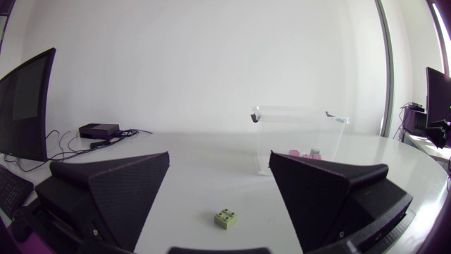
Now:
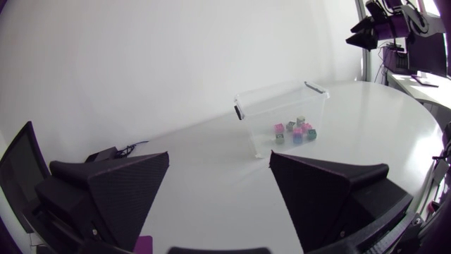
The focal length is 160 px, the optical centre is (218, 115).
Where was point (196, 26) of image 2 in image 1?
[235, 39]
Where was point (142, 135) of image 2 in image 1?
[149, 124]
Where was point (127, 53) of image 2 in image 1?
[165, 42]
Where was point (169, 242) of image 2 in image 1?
hidden
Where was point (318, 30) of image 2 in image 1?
[347, 77]
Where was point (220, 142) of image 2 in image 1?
[223, 153]
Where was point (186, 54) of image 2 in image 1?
[218, 62]
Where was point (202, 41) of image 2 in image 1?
[237, 55]
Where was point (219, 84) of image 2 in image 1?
[240, 101]
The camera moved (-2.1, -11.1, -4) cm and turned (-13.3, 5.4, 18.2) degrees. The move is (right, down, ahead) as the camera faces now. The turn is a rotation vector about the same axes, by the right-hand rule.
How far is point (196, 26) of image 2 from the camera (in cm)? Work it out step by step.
In image 1: (235, 39)
Lens distortion: too large to triangulate
Depth ≈ 65.5 cm
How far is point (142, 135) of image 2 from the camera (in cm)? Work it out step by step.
In image 1: (149, 124)
Lens distortion: too large to triangulate
Depth ≈ 80.2 cm
